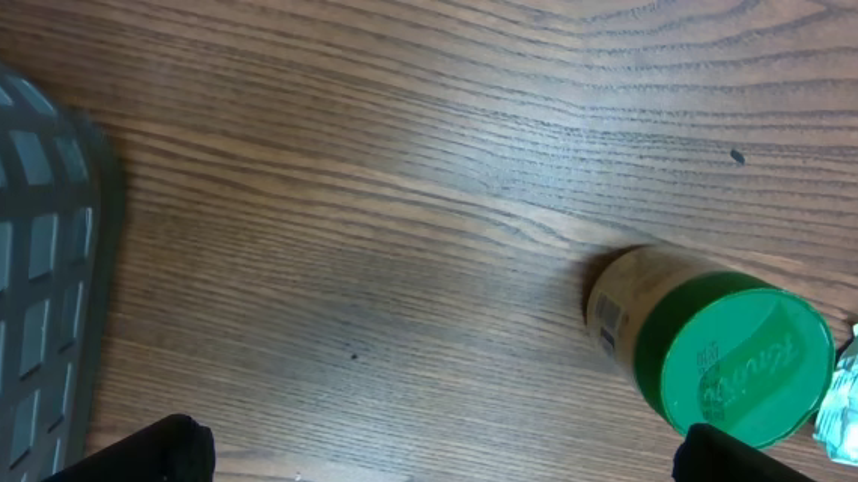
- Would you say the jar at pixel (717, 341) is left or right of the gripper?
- right
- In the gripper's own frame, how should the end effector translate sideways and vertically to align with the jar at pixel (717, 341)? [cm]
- right by 9.9 cm; down by 2.6 cm
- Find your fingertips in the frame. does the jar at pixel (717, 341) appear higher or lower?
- higher
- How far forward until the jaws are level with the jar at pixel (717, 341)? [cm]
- 7.5 cm
